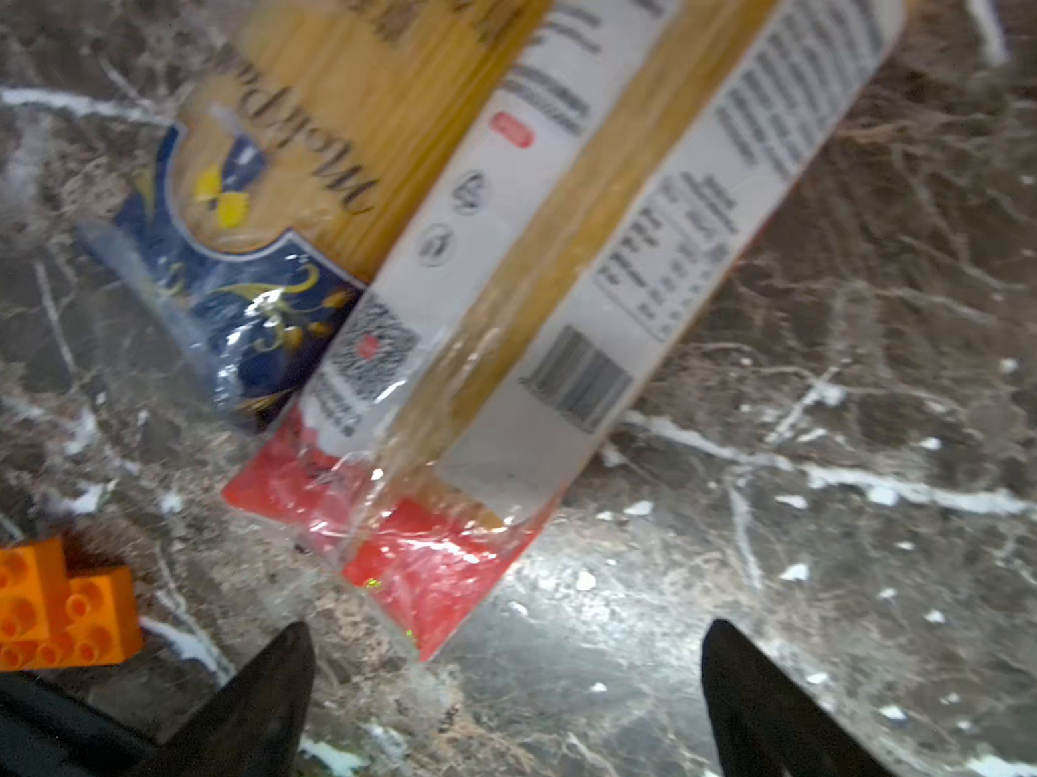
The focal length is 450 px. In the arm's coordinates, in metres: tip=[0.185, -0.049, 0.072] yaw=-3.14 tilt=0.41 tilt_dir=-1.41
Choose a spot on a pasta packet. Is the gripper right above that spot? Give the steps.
Pasta packet: at (510, 332)
Spot straight below the gripper: (515, 553)
Error right in the image ~ 0.000 m
Error up in the image ~ 0.063 m
Image right, in the arm's axes = (cos(yaw), sin(yaw)) = (cos(-3.14), sin(-3.14)) = (-1.000, -0.002)
Image up, in the arm's axes = (-sin(yaw), cos(yaw)) = (0.002, -1.000)
Move = error right * image right + error up * image up = 0.000 * (-1.000, -0.002) + 0.063 * (0.002, -1.000) = (0.000, -0.063) m
New position = tip + move = (0.185, -0.049) + (0.000, -0.063) = (0.185, -0.112) m
Length of the move = sqrt(0.000**2 + (-0.063)**2) = 0.063 m
Lined up (within 0.02 m)? 0.063 >= 0.02, so no
